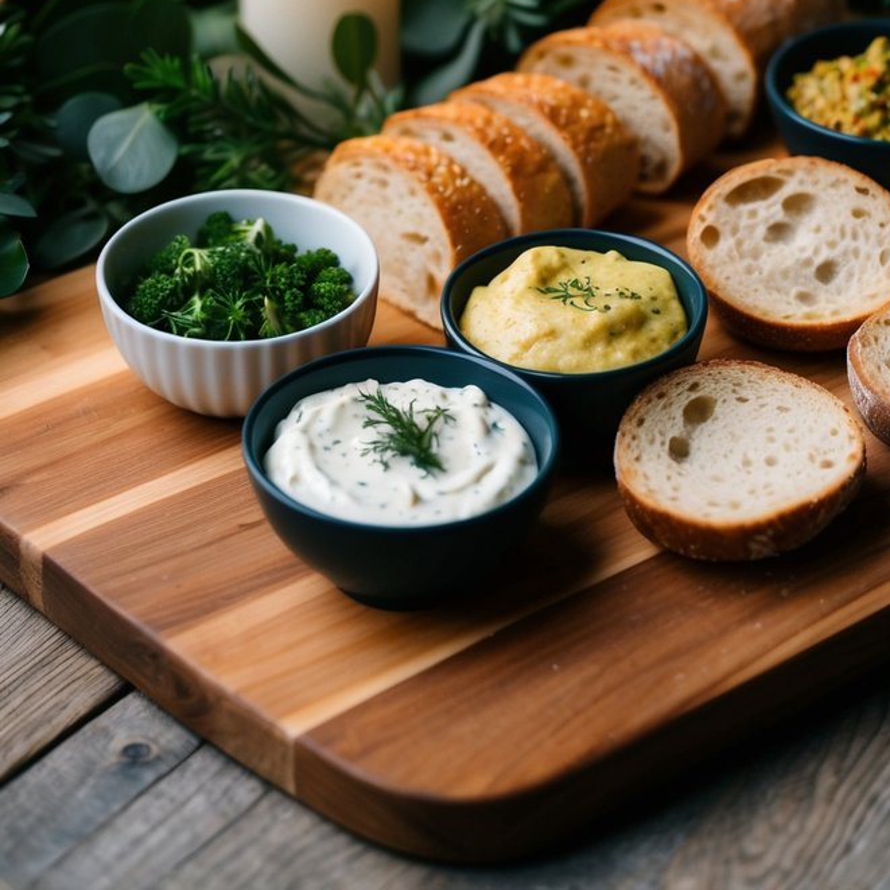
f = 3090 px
- grip width for the black ceramic bowl at (385, 545): 10 cm
- gripper opening for the white ceramic bowl at (234, 360): 10 cm
- the bread slice at (735, 462) width across: 9 cm
